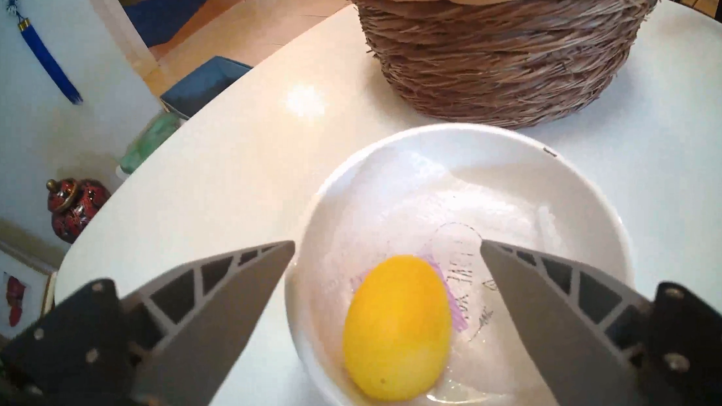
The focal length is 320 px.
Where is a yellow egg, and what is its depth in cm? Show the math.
Pixel: (393, 328)
Edge pixels: (386, 401), (411, 254)
Span in the image = sqrt((411 - 386)^2 + (401 - 254)^2) = 149 px
Actual span ≈ 5.4 cm
Depth = focal length * actual span / span in the image = 320 * 5.4 / 149 = 11.6 cm
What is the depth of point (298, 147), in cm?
24.8
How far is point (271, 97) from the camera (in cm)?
29.9
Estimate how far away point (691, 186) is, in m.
0.174
